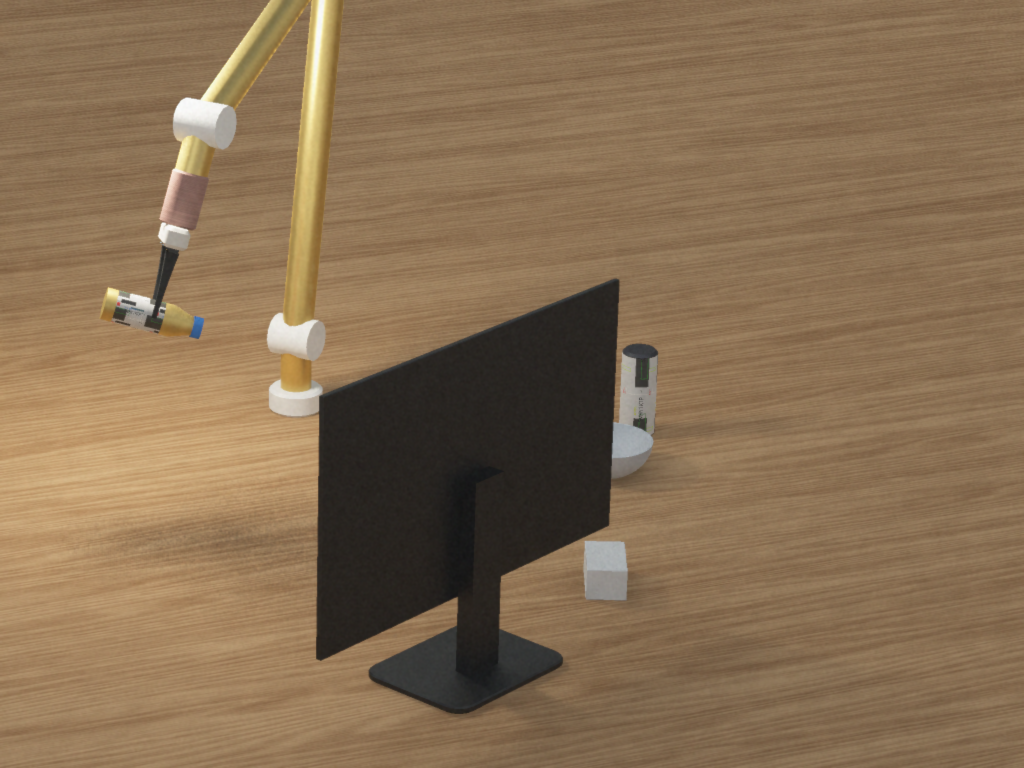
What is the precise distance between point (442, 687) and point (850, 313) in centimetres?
154.9

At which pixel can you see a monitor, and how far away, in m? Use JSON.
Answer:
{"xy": [464, 492], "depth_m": 4.916}

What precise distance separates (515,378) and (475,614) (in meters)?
0.306

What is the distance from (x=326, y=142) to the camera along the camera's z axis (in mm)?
5724

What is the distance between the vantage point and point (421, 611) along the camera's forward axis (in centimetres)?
492.5

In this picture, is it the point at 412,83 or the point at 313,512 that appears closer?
the point at 313,512

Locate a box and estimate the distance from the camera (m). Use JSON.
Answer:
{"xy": [605, 570], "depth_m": 5.234}

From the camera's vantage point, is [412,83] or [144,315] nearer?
[144,315]

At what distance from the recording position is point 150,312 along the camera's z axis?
5.367m

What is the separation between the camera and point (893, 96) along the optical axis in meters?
7.374

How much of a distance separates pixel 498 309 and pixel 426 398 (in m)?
1.452

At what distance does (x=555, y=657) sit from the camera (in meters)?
5.060

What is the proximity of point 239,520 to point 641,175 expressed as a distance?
5.454 ft

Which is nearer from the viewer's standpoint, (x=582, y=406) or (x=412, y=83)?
(x=582, y=406)

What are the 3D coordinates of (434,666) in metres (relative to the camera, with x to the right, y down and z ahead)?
(-0.100, 0.364, 5.024)

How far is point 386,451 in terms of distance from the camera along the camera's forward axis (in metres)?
4.783

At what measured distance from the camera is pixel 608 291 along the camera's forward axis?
505.5 cm

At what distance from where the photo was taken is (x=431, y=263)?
6.449 m

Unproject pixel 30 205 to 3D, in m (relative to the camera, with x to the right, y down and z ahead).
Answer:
(-0.821, -0.305, 6.656)
